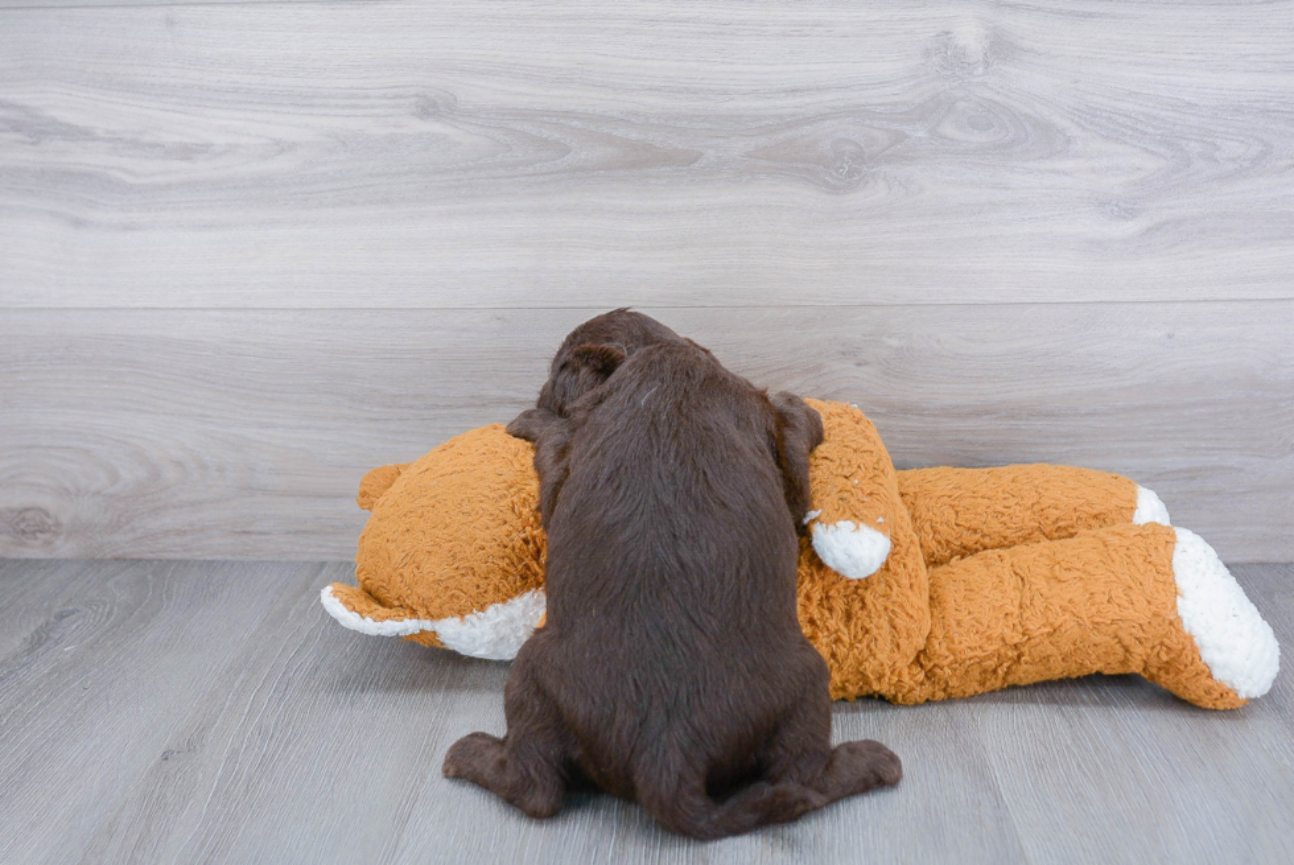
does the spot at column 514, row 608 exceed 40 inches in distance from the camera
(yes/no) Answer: No
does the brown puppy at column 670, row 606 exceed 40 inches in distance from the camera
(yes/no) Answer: No
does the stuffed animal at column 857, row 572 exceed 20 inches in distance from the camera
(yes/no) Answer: Yes
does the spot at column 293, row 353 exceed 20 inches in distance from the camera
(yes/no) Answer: Yes
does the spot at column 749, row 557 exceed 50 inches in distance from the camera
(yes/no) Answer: No
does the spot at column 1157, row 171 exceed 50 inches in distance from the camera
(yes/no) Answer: No
